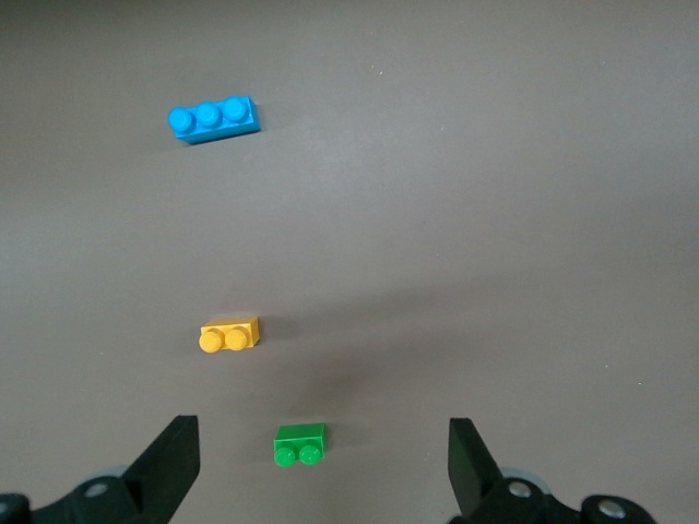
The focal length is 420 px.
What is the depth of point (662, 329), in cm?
55.6
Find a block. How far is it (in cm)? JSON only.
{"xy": [229, 335], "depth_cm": 50.5}
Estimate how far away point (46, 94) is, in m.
0.52
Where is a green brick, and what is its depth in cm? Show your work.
Position in the image: (300, 443)
Edges: (273, 447), (326, 443)
Size in the image = sqrt((326 - 273)**2 + (447 - 443)**2) = 53 px
True size ~ 6.6 cm
Depth = focal length * true size / size in the image = 420 * 6.6 / 53 = 52.3 cm
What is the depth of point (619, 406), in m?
0.57
